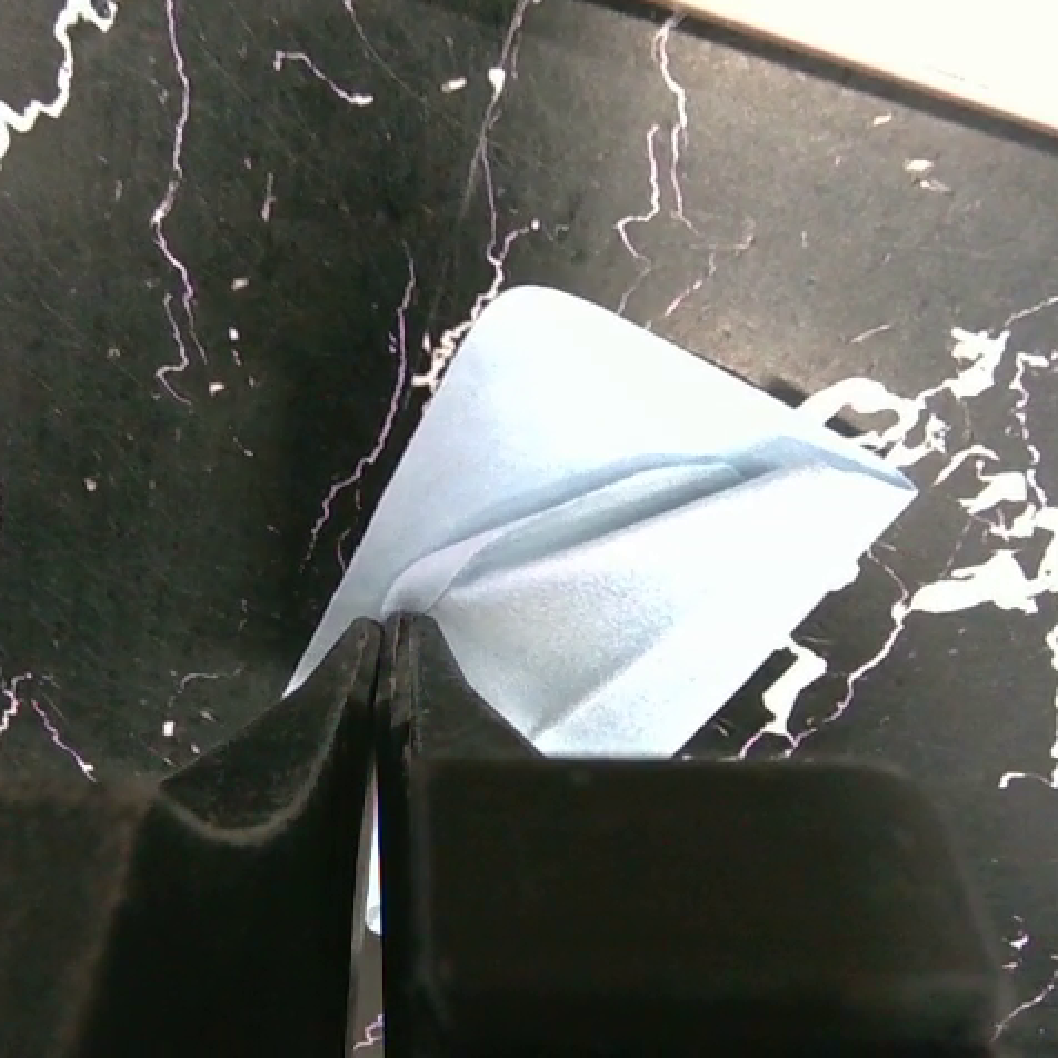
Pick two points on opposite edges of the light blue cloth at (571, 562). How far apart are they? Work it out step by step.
Physical span ≈ 6.8 cm
Endpoints: (396, 473), (761, 659)
Span in pixels = sqrt((761 - 396)^2 + (659 - 473)^2) = 410 px
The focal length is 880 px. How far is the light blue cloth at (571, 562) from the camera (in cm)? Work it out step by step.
Distance = focal length * physical span / span in pixels = 880 * 6.8 / 410 = 14.6 cm
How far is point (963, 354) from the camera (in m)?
0.120
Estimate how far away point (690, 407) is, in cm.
12.6
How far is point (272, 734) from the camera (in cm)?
9.1
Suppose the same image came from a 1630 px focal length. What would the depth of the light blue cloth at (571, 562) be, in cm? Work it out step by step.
Distance = focal length * physical span / span in pixels = 1630 * 6.8 / 410 = 27.0 cm
